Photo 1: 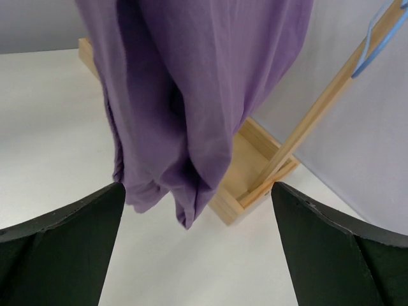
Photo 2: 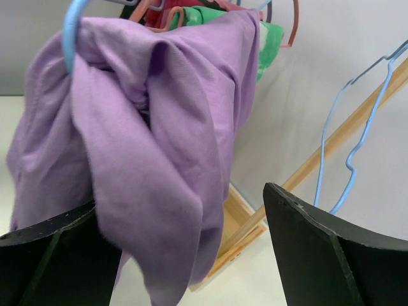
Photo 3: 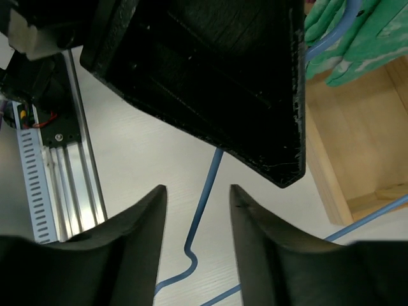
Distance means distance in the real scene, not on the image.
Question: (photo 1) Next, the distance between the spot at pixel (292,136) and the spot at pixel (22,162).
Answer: 0.449 m.

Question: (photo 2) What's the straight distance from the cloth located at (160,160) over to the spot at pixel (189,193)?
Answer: 0.015 m.

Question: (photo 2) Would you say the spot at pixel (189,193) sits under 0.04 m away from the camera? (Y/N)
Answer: N.

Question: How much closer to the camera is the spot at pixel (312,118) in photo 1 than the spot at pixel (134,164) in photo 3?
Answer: 0.104 m.

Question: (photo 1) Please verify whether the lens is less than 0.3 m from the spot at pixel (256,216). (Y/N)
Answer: N.

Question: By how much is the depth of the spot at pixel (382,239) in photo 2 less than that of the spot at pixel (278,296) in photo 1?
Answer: 0.332 m.

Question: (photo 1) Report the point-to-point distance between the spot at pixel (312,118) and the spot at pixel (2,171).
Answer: 0.488 m.

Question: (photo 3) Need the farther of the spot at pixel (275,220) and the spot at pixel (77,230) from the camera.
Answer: The spot at pixel (77,230).

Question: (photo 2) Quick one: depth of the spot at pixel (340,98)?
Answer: 0.554 m.

